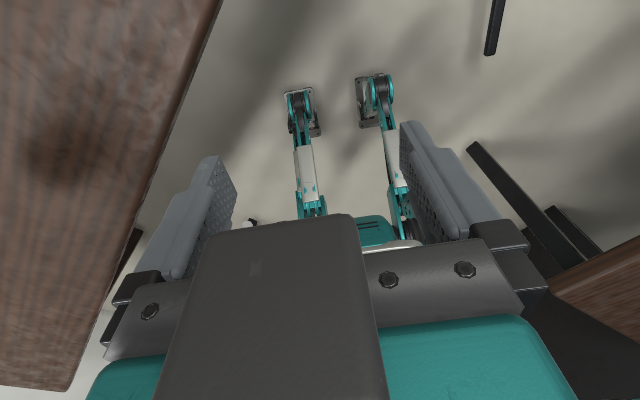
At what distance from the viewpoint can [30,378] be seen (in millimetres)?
995

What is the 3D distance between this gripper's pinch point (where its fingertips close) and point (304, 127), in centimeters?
55.0

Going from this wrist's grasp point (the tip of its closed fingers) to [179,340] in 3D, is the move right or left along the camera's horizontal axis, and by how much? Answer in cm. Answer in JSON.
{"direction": "left", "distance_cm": 1.7}

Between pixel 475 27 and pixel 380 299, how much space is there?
4.056 ft

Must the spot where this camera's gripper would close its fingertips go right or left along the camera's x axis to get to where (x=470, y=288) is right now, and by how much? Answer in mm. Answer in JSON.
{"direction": "right", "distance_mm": 38}

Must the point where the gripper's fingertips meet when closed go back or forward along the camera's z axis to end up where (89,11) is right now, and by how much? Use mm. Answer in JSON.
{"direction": "forward", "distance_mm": 155}

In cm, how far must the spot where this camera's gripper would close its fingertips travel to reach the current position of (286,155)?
116.8

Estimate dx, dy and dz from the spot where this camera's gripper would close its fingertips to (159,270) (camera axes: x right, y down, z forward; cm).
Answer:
(-5.0, 4.5, -6.1)

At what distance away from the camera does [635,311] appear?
33.11 inches

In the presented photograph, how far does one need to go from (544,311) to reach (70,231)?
6.266ft

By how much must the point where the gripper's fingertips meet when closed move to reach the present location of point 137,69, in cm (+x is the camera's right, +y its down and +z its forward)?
(-22.2, -14.0, 19.5)

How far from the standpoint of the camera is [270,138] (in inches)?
48.86

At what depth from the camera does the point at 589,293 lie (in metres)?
0.760

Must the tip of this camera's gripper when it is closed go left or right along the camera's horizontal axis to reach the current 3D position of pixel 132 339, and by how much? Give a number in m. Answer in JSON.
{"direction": "left", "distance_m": 0.040}

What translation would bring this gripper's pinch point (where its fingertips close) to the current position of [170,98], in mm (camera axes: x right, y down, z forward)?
(-194, -113, 221)

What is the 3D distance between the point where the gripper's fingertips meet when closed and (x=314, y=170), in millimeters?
488

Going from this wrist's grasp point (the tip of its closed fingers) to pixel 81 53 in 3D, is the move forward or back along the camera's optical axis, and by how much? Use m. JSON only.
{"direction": "forward", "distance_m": 0.181}

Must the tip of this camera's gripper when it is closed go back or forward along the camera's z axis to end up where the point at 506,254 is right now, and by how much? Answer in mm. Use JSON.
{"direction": "back", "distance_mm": 78}

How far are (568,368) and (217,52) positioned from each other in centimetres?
197.8

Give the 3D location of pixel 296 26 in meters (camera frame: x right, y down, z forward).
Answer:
(-0.080, -0.591, 0.968)
